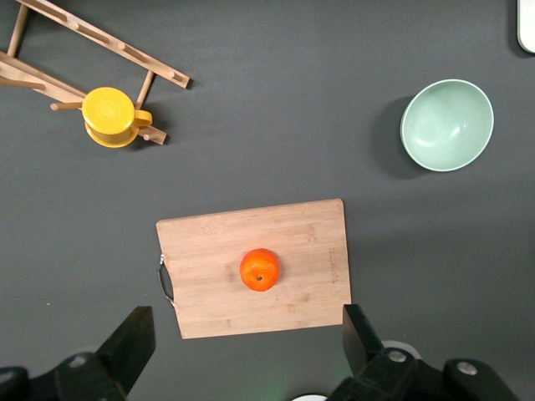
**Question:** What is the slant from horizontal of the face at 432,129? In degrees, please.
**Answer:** 2 deg

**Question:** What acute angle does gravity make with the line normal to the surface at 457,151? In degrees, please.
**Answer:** 45 deg

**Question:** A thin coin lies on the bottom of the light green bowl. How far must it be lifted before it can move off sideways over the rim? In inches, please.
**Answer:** 1.5 inches

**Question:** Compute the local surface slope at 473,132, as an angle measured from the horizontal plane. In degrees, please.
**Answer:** 51 deg

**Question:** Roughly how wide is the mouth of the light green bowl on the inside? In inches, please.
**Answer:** 4.9 inches

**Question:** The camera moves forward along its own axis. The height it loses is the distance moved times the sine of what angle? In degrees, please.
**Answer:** 78 deg

